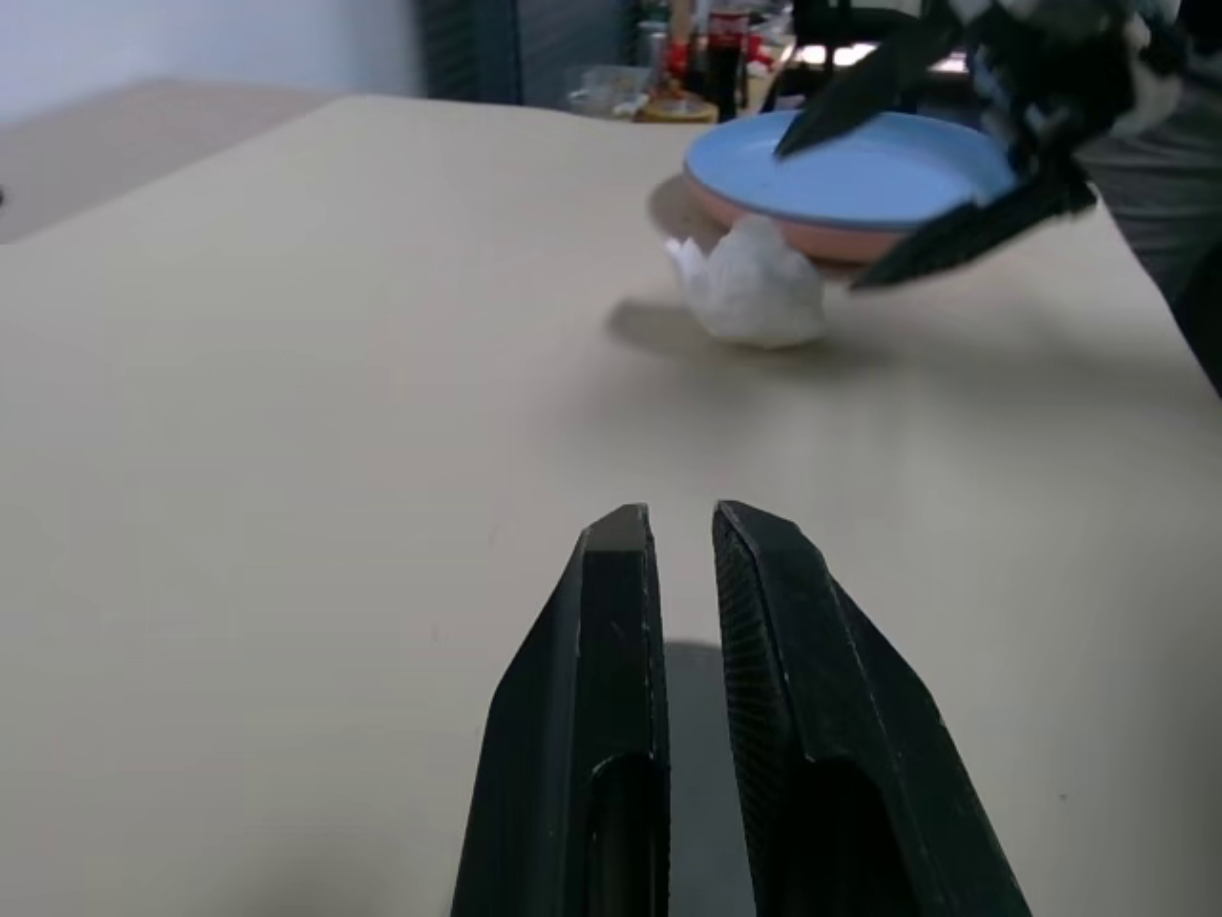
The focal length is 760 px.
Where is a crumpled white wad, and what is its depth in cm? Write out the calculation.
Location: (760, 281)
Edges: (687, 305), (815, 267)
Span in pixels = √((815 - 687)² + (305 - 267)²) = 134 px
Actual span ≈ 5.4 cm
Depth = focal length × actual span / span in pixels = 760 × 5.4 / 134 = 30.6 cm
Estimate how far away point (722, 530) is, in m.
0.092
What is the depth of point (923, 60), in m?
0.271
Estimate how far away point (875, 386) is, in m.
0.294
